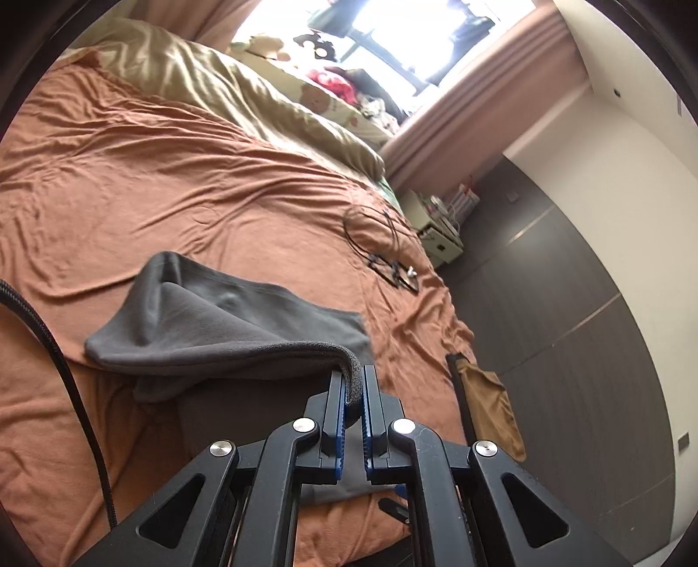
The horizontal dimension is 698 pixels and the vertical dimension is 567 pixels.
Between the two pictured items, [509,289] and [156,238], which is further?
[509,289]

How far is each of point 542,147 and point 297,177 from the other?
1.89 meters

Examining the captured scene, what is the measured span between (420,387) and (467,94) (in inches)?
64.05

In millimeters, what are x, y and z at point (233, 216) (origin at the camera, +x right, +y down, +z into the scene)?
(-239, -175, 494)

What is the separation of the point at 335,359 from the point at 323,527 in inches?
11.63

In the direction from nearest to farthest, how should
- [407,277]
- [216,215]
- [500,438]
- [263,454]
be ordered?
1. [263,454]
2. [216,215]
3. [500,438]
4. [407,277]

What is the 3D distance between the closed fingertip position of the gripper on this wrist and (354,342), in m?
0.36

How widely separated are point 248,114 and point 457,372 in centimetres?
105.9

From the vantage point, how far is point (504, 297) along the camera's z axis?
1468 millimetres

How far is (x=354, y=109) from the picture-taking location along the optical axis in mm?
1284

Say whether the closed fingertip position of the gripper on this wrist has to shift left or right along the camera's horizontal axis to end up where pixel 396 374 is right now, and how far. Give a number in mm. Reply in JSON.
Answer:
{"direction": "right", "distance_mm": 93}

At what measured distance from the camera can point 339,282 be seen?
0.59 meters

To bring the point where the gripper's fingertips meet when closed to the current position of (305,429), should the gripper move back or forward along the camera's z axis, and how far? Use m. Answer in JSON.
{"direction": "back", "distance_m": 0.055}

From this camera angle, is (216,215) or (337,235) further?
(337,235)

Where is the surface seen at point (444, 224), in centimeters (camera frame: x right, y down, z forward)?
(61.5, -50.5, 162.7)

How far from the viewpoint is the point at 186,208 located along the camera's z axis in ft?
1.41

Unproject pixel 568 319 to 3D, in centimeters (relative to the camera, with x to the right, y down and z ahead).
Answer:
(120.3, 9.3, 111.8)

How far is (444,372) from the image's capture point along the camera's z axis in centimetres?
64.1

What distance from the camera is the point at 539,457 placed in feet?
3.33

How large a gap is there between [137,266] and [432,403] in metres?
0.62

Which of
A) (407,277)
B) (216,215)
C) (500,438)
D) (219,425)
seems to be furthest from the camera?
(407,277)

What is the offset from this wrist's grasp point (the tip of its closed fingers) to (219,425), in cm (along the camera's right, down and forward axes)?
(-10.9, 6.8, 5.8)

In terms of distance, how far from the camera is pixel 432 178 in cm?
164.1

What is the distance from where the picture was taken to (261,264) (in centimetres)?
47.2

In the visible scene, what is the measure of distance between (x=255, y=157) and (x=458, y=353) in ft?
2.54

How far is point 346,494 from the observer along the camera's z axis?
0.920ft

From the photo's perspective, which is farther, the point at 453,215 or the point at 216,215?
the point at 453,215
